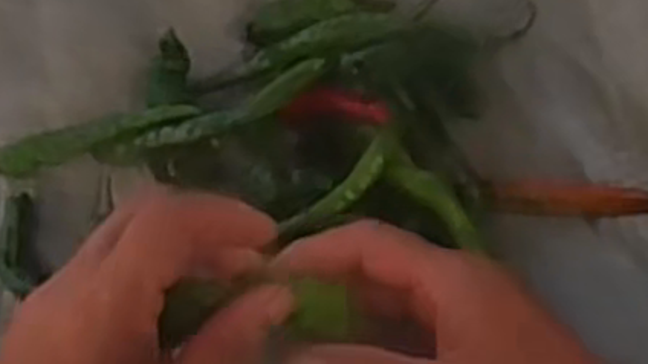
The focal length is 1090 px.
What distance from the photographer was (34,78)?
0.529 m

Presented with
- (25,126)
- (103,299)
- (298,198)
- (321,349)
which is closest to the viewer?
(103,299)

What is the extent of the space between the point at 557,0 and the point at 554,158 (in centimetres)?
7.1

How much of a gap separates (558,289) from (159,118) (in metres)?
0.189

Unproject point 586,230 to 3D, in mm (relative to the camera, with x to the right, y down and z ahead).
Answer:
(115, 21, 477)

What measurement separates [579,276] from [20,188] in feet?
0.824

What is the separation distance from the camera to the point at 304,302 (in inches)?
14.66

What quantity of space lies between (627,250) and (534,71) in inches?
3.71

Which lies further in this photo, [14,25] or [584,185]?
[14,25]

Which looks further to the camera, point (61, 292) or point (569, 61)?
point (569, 61)

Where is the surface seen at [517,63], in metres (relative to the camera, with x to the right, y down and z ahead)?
(0.091, -0.055, 0.507)

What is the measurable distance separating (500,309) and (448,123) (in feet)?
0.551

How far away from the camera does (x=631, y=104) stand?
46.4 cm

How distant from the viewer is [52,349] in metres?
0.315

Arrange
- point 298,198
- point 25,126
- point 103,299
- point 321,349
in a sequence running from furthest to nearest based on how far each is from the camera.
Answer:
point 25,126 → point 298,198 → point 321,349 → point 103,299

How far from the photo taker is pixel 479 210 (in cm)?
48.0

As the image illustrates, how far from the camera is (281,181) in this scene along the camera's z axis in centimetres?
46.7

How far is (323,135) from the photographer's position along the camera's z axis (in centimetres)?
51.4

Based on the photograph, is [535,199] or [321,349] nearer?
[321,349]

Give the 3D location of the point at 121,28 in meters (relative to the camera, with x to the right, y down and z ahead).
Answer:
(-0.101, -0.076, 0.545)

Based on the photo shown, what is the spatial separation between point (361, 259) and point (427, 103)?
0.496ft

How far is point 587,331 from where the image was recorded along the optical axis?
0.454 meters

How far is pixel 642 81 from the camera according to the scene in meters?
0.461
